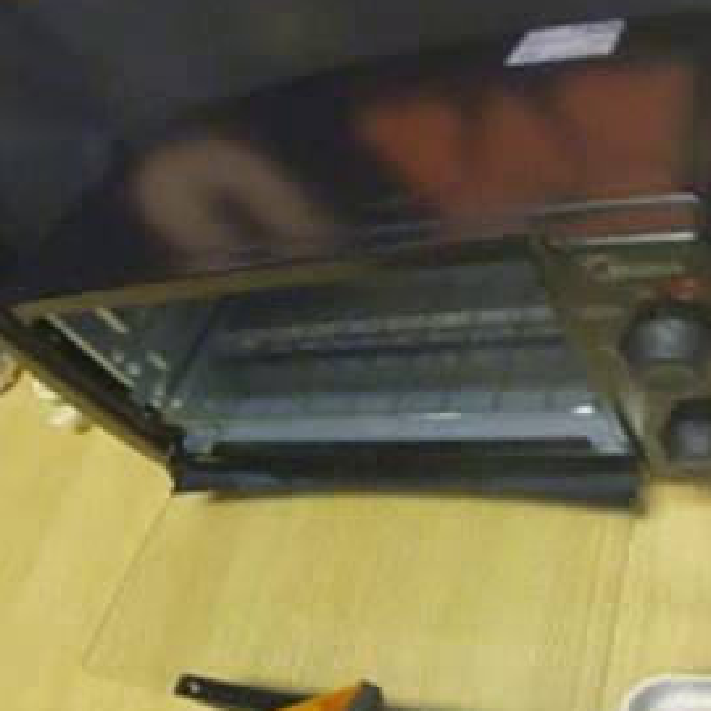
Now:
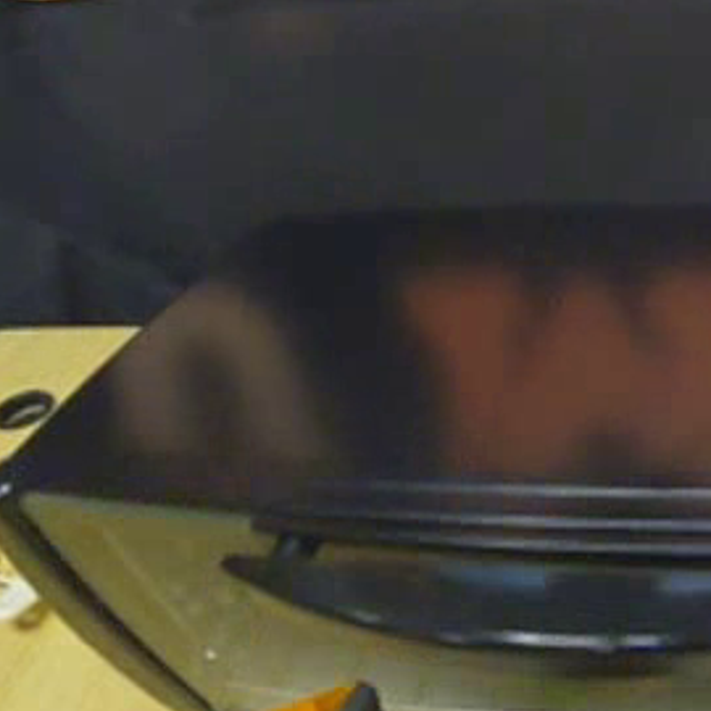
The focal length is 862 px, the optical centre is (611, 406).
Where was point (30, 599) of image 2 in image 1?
[85, 401]
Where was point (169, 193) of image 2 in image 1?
[182, 72]
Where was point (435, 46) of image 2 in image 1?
out of view
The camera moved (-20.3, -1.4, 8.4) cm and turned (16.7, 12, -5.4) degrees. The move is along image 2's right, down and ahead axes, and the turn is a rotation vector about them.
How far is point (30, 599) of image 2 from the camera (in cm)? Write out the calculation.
Same point in image 1: (85, 401)
Lens distortion: too large to triangulate
Estimated depth ≈ 37.5 cm
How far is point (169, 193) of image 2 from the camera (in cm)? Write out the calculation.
Same point in image 1: (182, 72)
Lens distortion: too large to triangulate
Estimated depth ≈ 70.5 cm
